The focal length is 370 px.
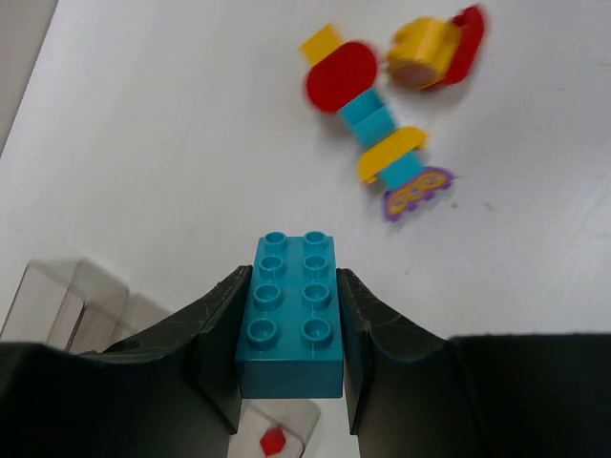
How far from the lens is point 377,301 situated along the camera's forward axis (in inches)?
4.10

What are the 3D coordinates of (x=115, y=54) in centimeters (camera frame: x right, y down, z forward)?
(-21.0, -19.6, 40.4)

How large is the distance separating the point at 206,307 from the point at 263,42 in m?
0.334

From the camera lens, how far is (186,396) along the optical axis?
0.222 feet

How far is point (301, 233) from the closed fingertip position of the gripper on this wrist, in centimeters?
20.5

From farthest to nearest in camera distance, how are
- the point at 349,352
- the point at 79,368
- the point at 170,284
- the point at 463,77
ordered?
the point at 170,284 > the point at 463,77 > the point at 349,352 > the point at 79,368

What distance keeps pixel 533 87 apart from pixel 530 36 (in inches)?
1.64

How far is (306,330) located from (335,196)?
243 mm

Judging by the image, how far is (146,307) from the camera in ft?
1.301

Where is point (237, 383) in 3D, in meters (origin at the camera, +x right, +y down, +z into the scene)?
(-0.021, 0.044, 0.111)

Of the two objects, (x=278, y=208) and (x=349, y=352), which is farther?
(x=278, y=208)

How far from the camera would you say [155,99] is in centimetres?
39.2

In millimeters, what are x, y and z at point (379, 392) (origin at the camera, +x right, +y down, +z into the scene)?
(11, 24, 57)

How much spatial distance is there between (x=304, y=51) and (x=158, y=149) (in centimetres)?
19.3

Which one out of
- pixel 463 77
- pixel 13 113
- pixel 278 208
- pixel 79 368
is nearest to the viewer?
pixel 79 368

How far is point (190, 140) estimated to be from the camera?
38.2 cm

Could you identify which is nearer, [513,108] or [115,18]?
[513,108]

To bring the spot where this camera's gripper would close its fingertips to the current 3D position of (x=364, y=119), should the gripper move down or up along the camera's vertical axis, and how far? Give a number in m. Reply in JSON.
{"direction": "up", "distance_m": 0.103}

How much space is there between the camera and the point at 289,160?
356 millimetres

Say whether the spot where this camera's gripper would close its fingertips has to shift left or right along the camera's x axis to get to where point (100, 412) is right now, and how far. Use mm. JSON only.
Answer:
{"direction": "left", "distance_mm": 20}

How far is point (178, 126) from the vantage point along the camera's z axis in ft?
1.264

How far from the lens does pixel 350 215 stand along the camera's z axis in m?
0.342

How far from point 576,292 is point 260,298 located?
29.0 centimetres

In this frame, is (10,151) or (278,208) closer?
(278,208)

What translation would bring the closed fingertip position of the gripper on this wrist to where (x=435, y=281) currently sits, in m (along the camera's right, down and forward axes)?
(0.117, 0.024, 0.174)

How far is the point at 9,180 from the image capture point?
0.443 m

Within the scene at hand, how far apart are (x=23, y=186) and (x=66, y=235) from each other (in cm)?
8.6
